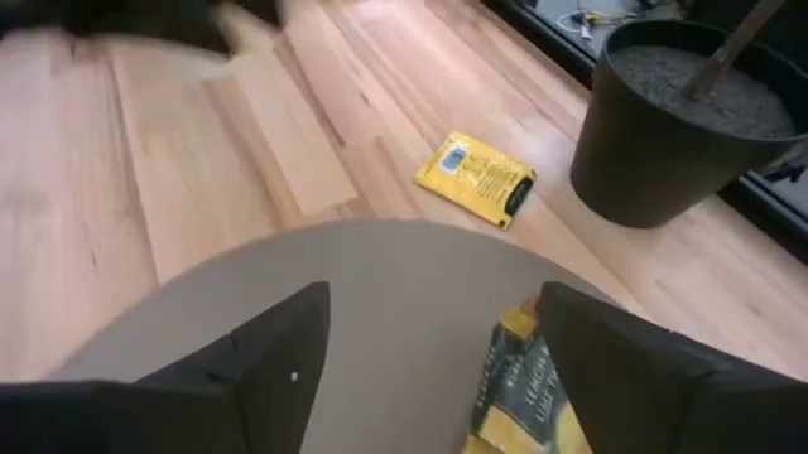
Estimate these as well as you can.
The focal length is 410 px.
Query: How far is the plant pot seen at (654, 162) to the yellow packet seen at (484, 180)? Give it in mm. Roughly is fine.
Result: 107
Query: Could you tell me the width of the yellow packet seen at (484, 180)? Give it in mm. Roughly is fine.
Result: 73
